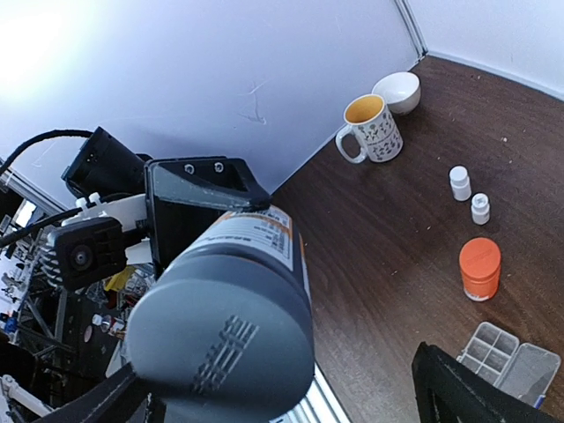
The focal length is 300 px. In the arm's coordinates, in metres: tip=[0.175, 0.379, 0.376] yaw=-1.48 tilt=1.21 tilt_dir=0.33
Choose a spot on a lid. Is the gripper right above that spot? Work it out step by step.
Lid: at (480, 255)
Going straight down, the gripper lands at: (291, 369)
Offset right in the image ≈ 0.106 m
Offset up in the image ≈ 0.135 m
Image right, in the arm's axes = (cos(yaw), sin(yaw)) = (cos(-1.48), sin(-1.48)) = (0.091, -0.996)
Image up, in the arm's axes = (-sin(yaw), cos(yaw)) = (0.996, 0.091)
Move = offset right × image right + offset up × image up = 0.106 × (0.091, -0.996) + 0.135 × (0.996, 0.091) = (0.144, -0.093) m
Target = tip + move = (0.175, 0.379) + (0.144, -0.093) = (0.319, 0.286) m
Length of the move = √(0.144² + (-0.093)²) = 0.171 m
Lined up (within 0.02 m)? 0.171 ≥ 0.02, so no
